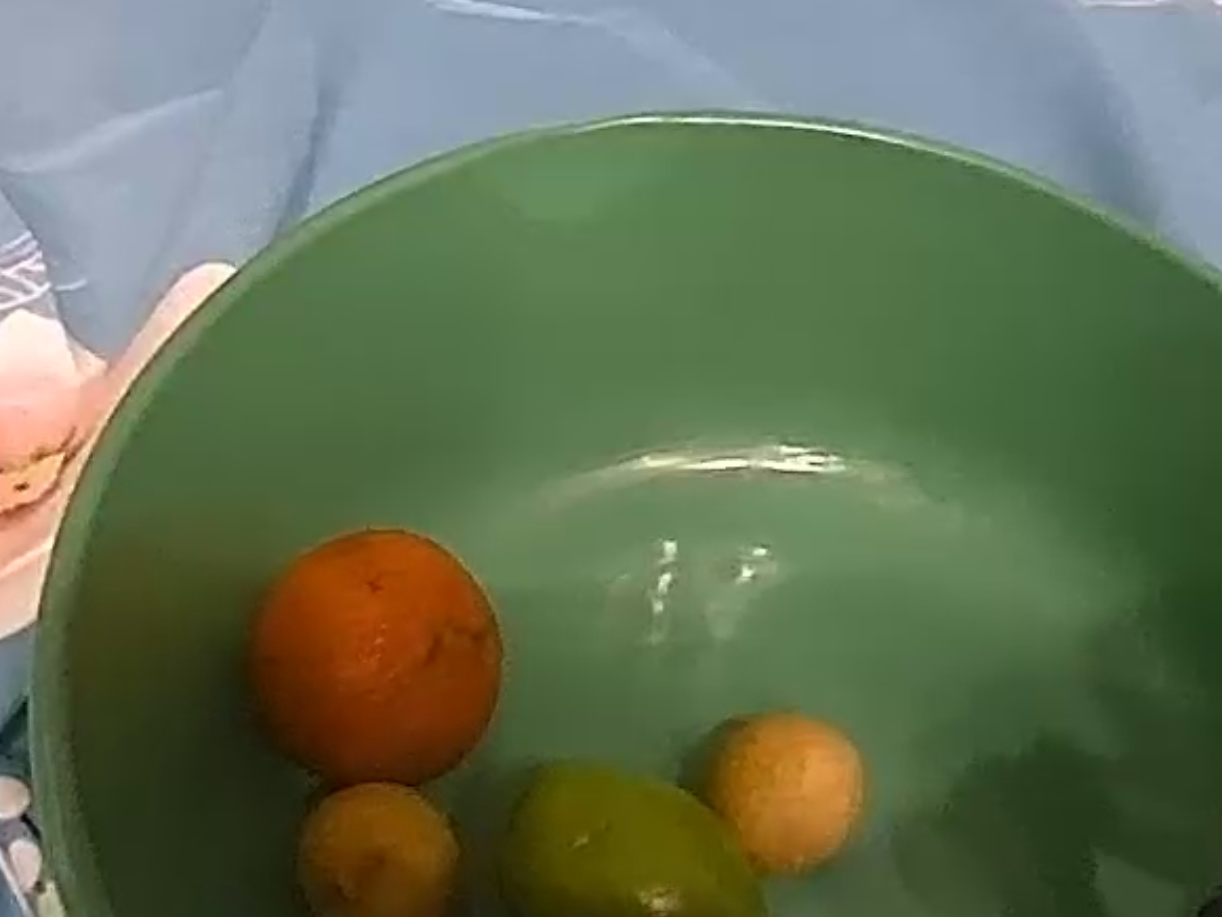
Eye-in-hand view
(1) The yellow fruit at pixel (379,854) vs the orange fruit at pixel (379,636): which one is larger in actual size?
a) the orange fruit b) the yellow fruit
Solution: a
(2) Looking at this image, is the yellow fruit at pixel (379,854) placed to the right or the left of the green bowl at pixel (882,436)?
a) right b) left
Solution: b
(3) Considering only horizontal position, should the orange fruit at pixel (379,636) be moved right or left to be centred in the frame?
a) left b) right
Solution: b
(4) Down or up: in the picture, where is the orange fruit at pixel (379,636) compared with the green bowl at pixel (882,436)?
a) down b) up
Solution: a
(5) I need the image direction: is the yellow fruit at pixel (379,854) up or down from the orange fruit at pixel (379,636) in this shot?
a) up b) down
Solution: b
